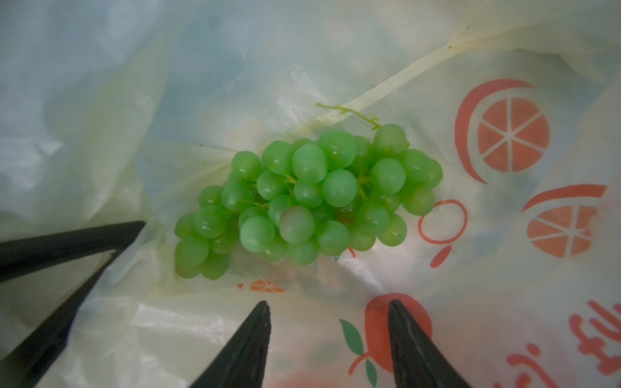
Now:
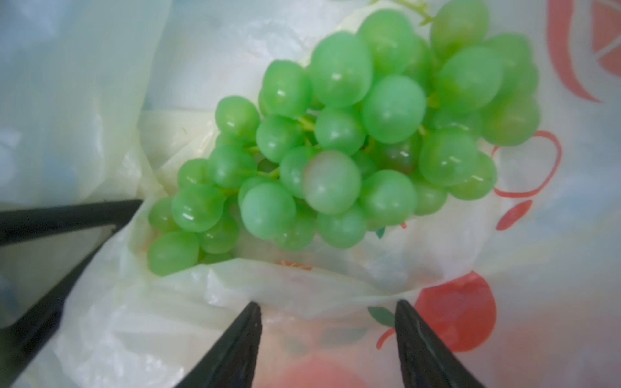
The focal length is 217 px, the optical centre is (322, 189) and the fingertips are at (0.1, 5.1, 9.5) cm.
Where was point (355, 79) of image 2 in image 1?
[316, 171]
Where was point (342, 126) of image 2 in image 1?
[310, 191]
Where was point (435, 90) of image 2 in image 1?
[371, 175]
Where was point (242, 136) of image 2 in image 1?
[248, 178]
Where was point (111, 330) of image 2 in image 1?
[134, 325]
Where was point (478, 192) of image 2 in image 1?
[395, 241]
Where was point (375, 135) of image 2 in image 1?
[327, 200]
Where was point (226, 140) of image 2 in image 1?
[236, 179]
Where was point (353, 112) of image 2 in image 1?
[316, 185]
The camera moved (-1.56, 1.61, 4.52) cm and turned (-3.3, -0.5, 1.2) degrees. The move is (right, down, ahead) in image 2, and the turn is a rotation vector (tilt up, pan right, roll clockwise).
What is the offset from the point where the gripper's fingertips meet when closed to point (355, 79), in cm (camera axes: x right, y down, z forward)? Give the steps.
Same point in image 1: (316, 171)
Lens distortion: small
With the camera's turn undone = (316, 171) rotated by (3.3, 0.5, -1.2) degrees = (317, 158)
Parallax in y = 158 − 79 = 79 px
Pixels from centre = 158 − 189 = -31 px
Depth = (focal length × move down − pixels from centre × move ahead) / parallax = (217 × 1.61 − (-31) × 4.52) / 79 = (349.37 − (-140.12)) / 79 = 489.49 / 79 = 6.2 cm
Right of the camera = (x − centre x) × depth / focal length = (355 − 322) × 6.2 / 217 = 0.9 cm
Down from the camera = (y − centre y) × depth / focal length = (79 − 189) × 6.2 / 217 = -3.1 cm
Offset = (right, down, depth) − fingertips = (0.9, -3.1, 6.2) − (0.1, 5.1, 9.5) = (0.8, -8.2, -3.3) cm
Between the fingers? no
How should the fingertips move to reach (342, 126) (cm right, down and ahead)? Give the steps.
Same point in image 1: (310, 191)
Lens distortion: small, but non-square pixels can throw off triangulation
Depth ≈ 7.6 cm
Right of the camera = (x − centre x) × depth / focal length = (342 − 322) × 7.6 / 217 = 0.7 cm
Down from the camera = (y − centre y) × depth / focal length = (126 − 189) × 7.6 / 217 = -2.2 cm
Offset = (right, down, depth) − fingertips = (0.7, -2.2, 7.6) − (0.1, 5.1, 9.5) = (0.6, -7.3, -1.9) cm
Between the fingers? no
